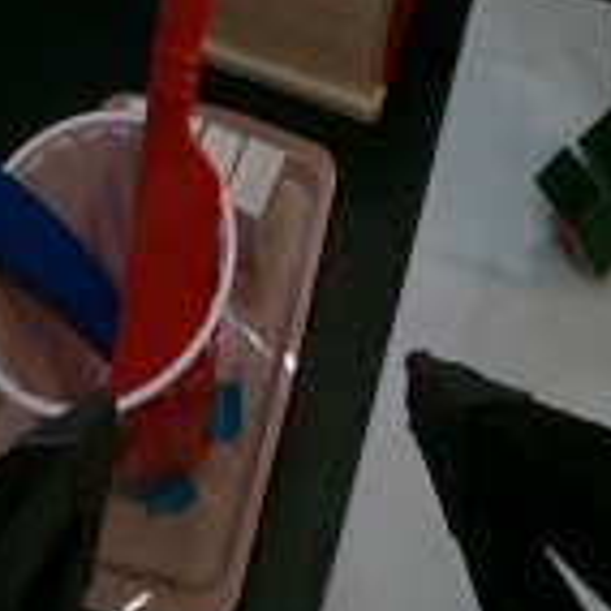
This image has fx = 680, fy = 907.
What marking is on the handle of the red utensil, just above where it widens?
Small raised ridges
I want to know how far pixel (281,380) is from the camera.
approximately 333 mm
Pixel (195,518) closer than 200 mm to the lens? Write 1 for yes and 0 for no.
0
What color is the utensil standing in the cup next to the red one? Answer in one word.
Blue
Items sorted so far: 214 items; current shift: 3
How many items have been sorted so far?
So far, 214 items have been sorted.
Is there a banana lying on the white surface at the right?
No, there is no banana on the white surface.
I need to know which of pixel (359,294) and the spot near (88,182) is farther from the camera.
pixel (359,294)
